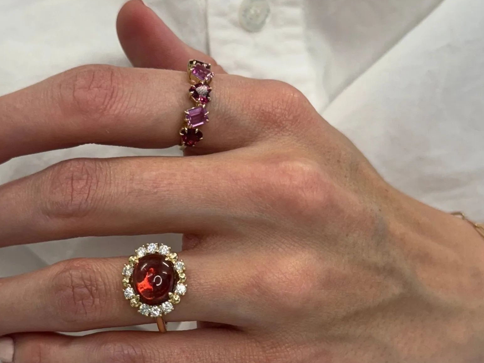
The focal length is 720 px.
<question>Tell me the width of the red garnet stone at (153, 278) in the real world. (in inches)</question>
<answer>0.4 in</answer>
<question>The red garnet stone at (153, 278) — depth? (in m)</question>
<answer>0.161 m</answer>
